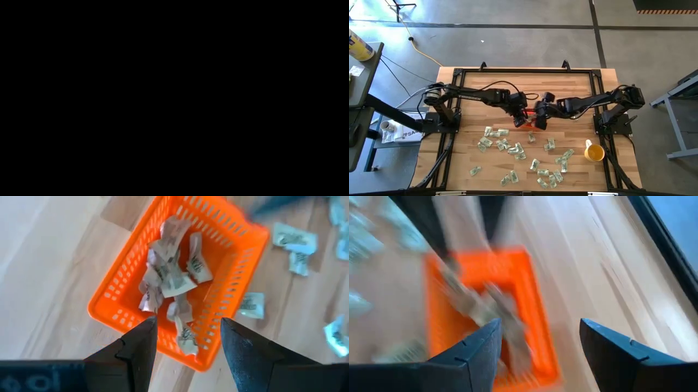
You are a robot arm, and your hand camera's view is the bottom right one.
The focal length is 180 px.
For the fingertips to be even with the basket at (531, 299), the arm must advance 0.097 metres.
